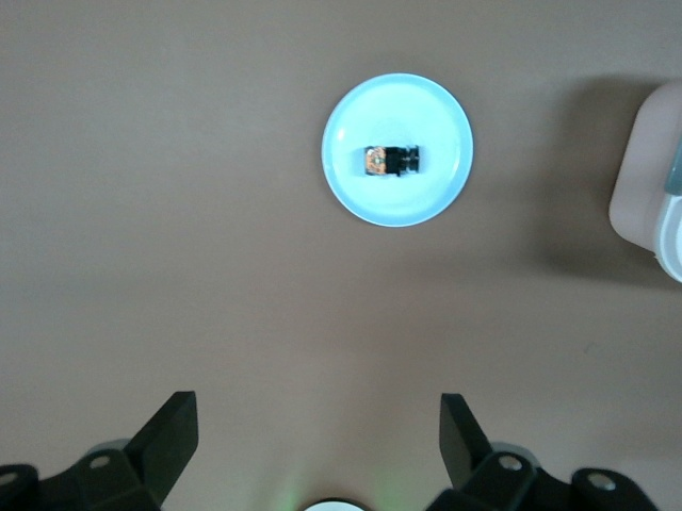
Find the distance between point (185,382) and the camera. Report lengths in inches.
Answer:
About 24.9 inches.
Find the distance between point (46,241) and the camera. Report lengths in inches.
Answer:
About 23.0 inches.
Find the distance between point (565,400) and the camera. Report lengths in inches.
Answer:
About 24.0 inches.
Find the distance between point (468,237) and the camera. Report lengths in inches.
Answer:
About 21.9 inches.
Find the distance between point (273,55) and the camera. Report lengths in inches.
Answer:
About 20.0 inches.
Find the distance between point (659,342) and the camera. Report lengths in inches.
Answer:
About 22.8 inches.
